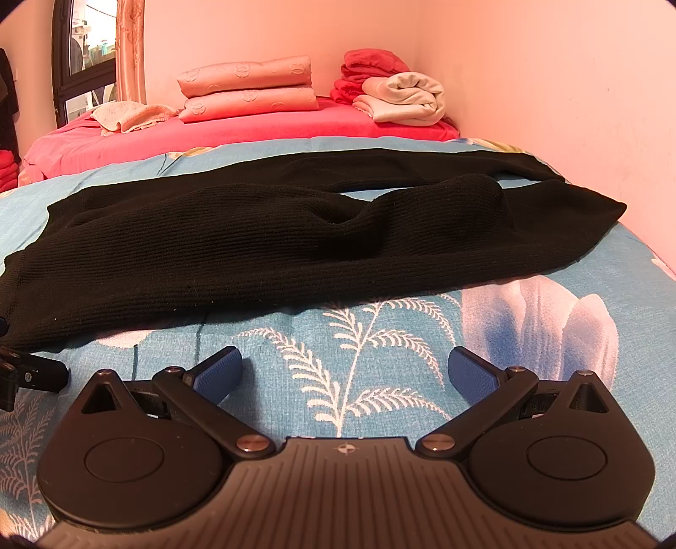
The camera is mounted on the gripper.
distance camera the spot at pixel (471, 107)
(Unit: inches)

37.5 inches

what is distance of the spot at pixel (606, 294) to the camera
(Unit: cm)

24.4 centimeters

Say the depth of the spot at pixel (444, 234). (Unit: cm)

26.7 centimeters

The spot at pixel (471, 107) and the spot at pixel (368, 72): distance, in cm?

56.2 centimeters

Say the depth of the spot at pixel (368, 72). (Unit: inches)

49.2 inches

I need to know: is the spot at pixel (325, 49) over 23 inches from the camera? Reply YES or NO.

YES

